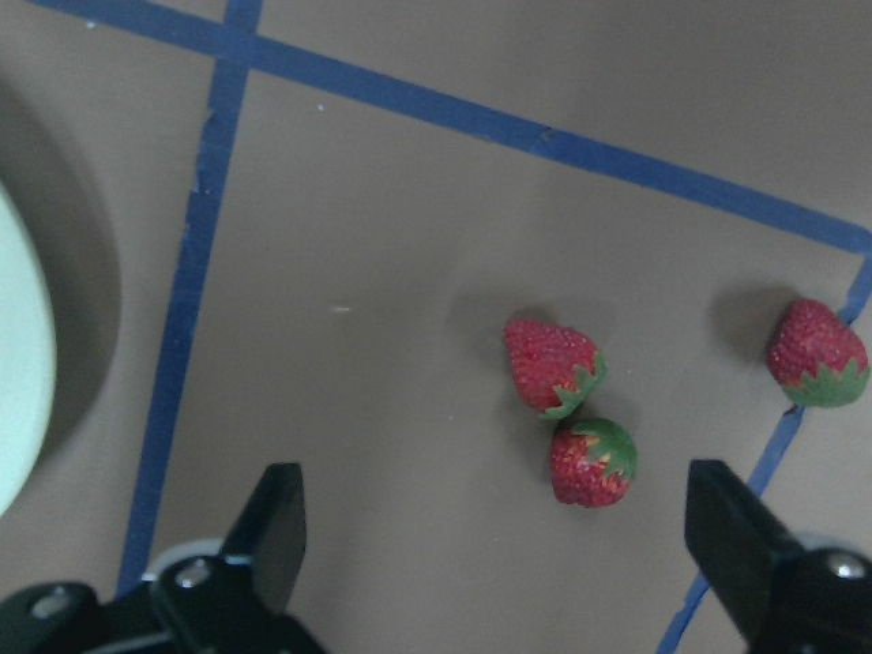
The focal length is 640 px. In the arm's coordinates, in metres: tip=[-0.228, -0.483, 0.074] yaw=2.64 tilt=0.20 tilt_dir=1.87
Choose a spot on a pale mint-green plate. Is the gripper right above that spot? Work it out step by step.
Pale mint-green plate: pixel (25, 307)
Going straight down, the gripper lands at: (451, 359)
Offset right in the picture ≈ -0.129 m
Offset up in the picture ≈ 0.035 m
Picture right, in the arm's axes = (cos(yaw), sin(yaw)) = (cos(2.64), sin(2.64)) = (-0.877, 0.481)
Picture up, in the arm's axes = (-sin(yaw), cos(yaw)) = (-0.481, -0.877)
Move = offset right * picture right + offset up * picture up = -0.129 * (-0.877, 0.481) + 0.035 * (-0.481, -0.877) = (0.096, -0.093) m
Target = tip + move = (-0.228, -0.483) + (0.096, -0.093) = (-0.132, -0.576) m
Length of the move = sqrt(0.096^2 + (-0.093)^2) = 0.134 m
Lined up (within 0.02 m)? 0.134 >= 0.02, so no
